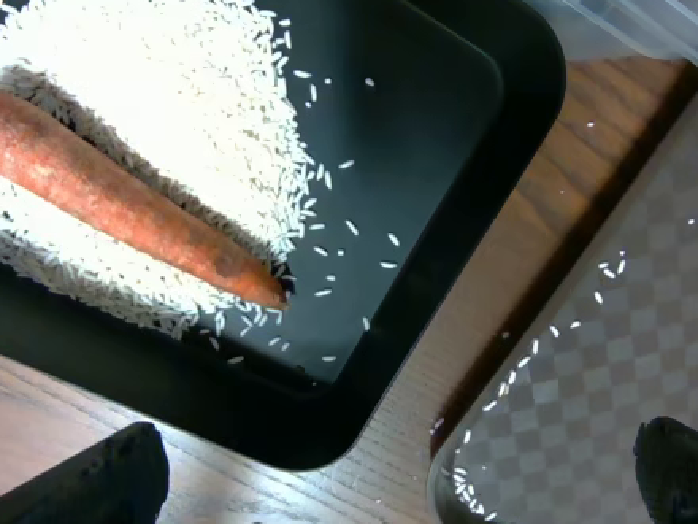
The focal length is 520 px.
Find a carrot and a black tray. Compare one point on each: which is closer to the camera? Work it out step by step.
Carrot: at (7, 132), depth ≈ 16.8 cm
Black tray: at (441, 131), depth ≈ 20.5 cm
Comparison: 16.8 < 20.5
Closer to the camera: carrot
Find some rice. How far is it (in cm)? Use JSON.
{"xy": [200, 135], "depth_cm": 19.7}
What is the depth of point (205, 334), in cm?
22.2
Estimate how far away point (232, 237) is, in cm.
21.0
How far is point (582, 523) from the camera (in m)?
0.27
